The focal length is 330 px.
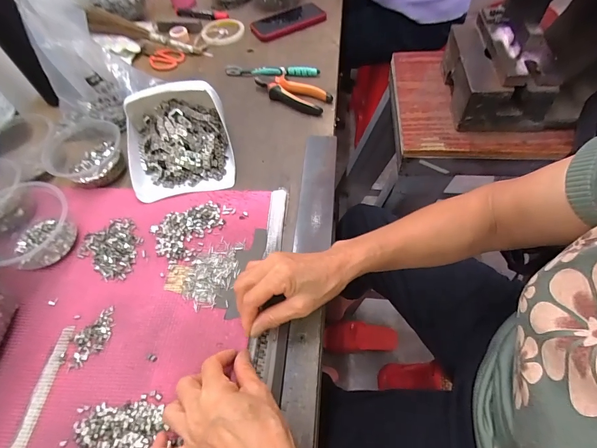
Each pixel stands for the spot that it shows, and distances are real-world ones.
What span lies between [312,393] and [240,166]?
13.14 inches

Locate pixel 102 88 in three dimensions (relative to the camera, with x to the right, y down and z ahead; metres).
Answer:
(-0.305, -0.210, 0.515)

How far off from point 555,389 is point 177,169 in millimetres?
500

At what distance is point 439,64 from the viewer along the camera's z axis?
695 mm

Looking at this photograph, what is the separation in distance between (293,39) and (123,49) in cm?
36.6

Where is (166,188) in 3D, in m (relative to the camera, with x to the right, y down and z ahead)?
(-0.199, -0.053, 0.498)

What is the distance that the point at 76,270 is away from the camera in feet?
1.41

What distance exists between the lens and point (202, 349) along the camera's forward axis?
366 mm

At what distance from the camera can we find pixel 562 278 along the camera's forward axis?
0.28m

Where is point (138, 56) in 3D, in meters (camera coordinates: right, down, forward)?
(-0.351, -0.369, 0.729)

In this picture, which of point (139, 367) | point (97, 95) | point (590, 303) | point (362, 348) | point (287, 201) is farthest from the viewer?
point (362, 348)

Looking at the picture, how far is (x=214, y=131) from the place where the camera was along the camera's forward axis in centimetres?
53.9

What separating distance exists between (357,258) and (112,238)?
12.84 inches

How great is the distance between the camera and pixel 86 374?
0.36 metres

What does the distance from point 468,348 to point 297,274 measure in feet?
1.17

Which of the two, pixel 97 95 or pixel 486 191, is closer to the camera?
pixel 486 191

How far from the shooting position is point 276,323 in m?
0.34

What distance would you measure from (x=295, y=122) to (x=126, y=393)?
455 mm

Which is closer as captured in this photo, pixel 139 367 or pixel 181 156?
pixel 139 367

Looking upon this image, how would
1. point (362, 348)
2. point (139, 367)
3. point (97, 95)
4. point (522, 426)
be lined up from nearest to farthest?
point (522, 426) < point (139, 367) < point (97, 95) < point (362, 348)

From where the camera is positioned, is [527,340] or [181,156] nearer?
[527,340]

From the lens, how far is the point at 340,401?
1.753 ft

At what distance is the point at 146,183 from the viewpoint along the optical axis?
1.637 feet
